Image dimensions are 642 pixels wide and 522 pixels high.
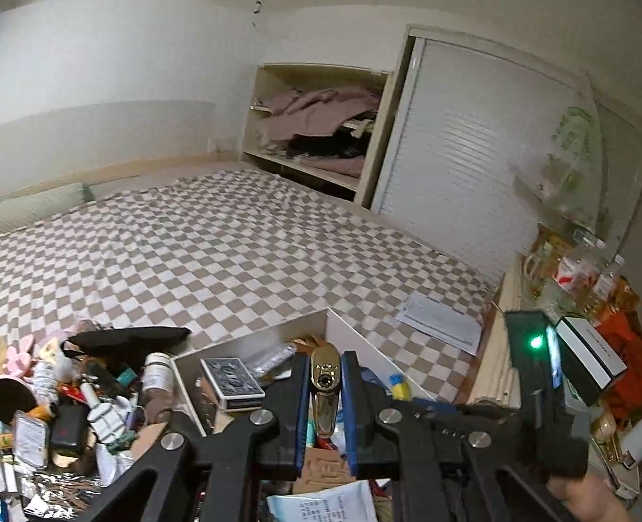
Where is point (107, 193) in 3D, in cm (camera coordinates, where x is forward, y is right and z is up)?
(92.8, -86.8, 29.6)

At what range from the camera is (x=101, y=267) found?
58.8cm

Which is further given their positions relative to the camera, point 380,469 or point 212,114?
point 212,114

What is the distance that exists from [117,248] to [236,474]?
33.12 inches

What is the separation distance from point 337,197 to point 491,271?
2.497ft

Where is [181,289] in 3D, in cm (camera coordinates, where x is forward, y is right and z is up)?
(60.4, -31.6, -5.9)

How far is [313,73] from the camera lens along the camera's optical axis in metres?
1.220

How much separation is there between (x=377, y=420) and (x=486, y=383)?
0.331 m

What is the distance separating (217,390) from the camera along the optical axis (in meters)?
0.296

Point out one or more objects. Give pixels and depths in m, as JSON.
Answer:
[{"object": "card deck", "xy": [231, 383], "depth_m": 0.318}, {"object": "white open box", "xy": [351, 335], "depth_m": 0.439}, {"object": "open wardrobe shelf", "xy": [316, 119], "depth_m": 1.210}, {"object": "white paper sheet", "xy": [439, 322], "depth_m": 0.652}]

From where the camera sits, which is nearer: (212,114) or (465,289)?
(465,289)

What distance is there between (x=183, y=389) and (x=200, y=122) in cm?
136.3

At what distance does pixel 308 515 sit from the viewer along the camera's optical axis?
191 millimetres

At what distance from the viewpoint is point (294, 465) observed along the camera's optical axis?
0.191ft

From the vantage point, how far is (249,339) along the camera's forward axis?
0.390 m

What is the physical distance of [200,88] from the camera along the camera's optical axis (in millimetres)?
1140

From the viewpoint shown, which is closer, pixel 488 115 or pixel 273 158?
pixel 488 115

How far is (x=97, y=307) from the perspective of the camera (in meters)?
0.483
